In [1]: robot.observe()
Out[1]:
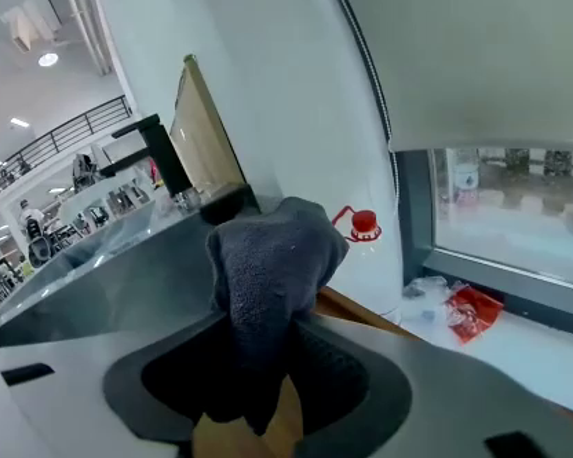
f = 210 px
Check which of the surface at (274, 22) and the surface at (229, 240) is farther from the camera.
the surface at (274, 22)
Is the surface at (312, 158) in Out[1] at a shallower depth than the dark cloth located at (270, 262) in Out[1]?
no
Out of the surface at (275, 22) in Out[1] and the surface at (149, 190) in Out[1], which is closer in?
the surface at (275, 22) in Out[1]
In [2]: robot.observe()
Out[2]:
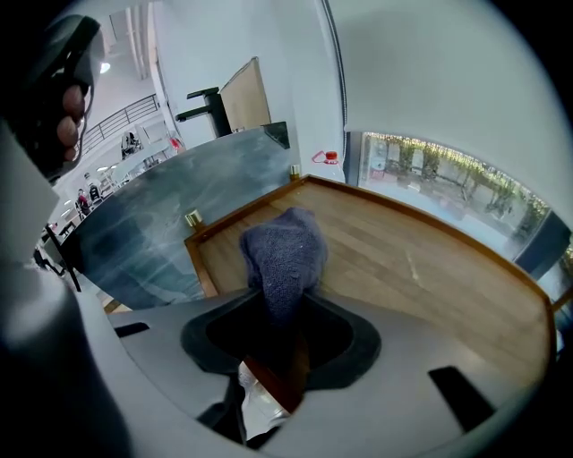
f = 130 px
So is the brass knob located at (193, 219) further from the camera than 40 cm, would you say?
no
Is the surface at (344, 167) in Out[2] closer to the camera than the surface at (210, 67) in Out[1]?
no
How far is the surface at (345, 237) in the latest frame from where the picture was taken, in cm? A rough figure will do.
~17 cm
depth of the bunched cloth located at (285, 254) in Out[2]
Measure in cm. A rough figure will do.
~10 cm
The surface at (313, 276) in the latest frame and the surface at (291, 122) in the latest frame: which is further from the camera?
the surface at (291, 122) in the latest frame
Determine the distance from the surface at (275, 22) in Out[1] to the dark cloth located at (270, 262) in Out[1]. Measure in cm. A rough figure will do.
~29 cm
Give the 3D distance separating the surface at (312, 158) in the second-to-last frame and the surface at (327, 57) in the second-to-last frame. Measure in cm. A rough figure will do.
~16 cm
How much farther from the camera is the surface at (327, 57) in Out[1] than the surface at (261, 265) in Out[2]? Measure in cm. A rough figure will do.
15 cm
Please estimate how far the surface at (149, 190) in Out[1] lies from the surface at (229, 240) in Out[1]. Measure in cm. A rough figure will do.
~158 cm
